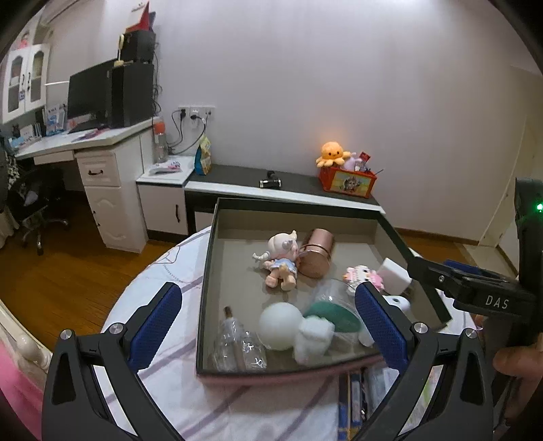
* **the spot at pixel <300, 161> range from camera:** 135.6 cm
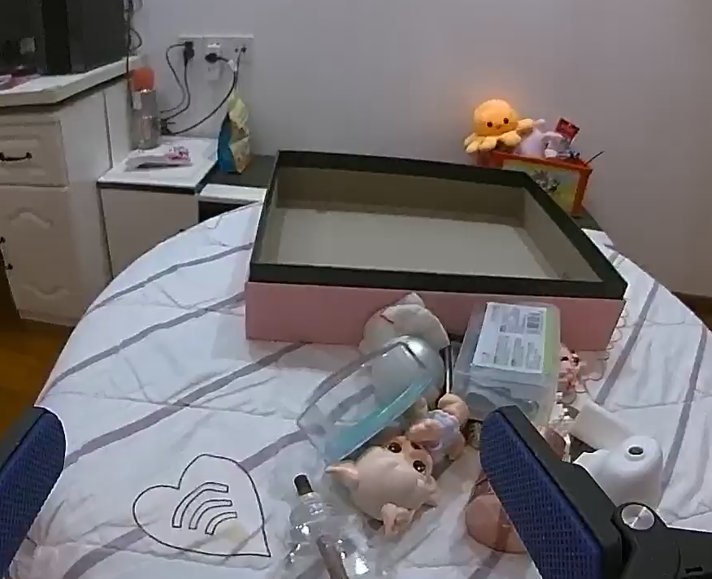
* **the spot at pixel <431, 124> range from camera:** 153.6 cm
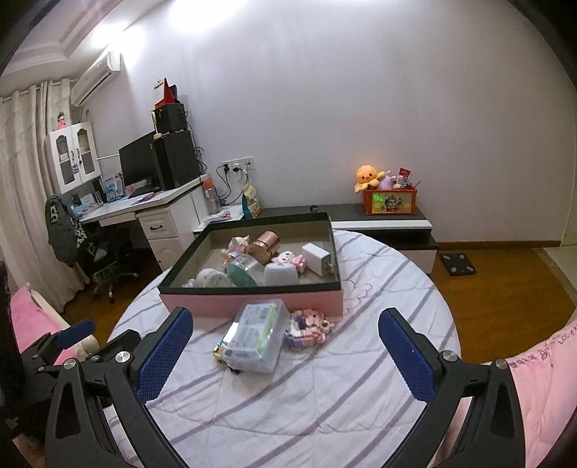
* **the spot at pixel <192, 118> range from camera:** 136.6 cm
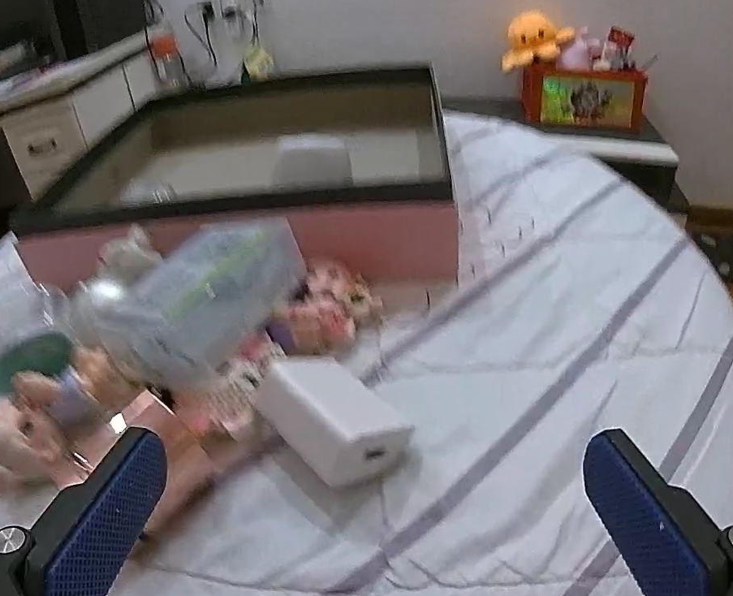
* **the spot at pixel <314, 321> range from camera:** 22.9 cm
